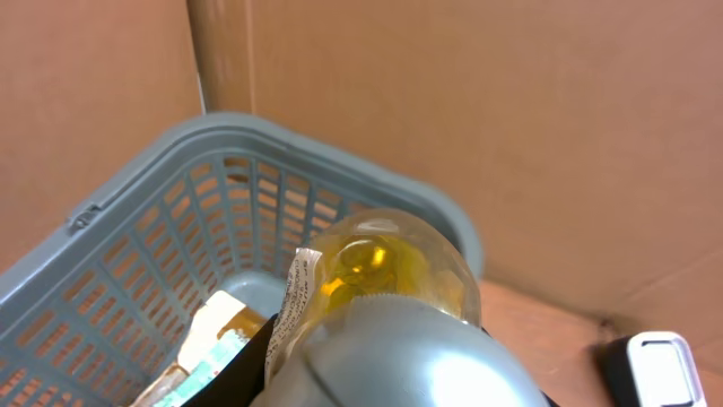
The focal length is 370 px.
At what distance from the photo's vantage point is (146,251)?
33.3cm

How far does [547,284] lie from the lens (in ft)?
1.987

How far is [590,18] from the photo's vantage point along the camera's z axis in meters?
0.343

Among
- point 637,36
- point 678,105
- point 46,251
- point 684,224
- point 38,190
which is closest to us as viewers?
point 46,251

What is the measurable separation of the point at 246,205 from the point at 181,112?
265mm

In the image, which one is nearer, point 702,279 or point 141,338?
point 141,338

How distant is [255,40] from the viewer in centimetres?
49.6

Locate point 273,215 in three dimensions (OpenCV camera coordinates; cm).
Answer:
(-10.7, 1.3, 44.4)

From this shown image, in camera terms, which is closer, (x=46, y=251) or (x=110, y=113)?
(x=46, y=251)

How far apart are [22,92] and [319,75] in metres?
0.315

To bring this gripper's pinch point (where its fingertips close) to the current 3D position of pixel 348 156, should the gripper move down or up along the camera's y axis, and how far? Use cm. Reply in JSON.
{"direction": "up", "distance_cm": 7.9}

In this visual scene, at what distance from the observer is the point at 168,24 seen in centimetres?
49.3

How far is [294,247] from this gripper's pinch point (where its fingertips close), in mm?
373

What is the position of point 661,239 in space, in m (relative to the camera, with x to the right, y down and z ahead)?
(0.386, 0.045, 0.468)

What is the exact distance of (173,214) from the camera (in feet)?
1.150

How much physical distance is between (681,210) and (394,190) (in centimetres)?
36.2

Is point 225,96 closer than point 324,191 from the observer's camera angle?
No

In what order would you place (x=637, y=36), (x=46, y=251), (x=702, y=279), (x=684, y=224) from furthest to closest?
(x=702, y=279), (x=684, y=224), (x=637, y=36), (x=46, y=251)

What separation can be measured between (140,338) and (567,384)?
0.571 meters

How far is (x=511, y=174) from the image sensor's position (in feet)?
1.598

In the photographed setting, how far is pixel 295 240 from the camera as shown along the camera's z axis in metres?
0.450

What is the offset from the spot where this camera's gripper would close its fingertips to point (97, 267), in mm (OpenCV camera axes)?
(-207, 16, 190)

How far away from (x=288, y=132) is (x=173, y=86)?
11.78 inches

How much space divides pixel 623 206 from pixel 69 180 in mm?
686

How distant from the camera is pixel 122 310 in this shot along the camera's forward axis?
344mm

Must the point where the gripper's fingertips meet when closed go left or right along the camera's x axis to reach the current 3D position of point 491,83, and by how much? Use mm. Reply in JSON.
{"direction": "right", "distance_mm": 147}

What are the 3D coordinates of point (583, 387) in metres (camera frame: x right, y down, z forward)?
(0.328, 0.271, 0.540)
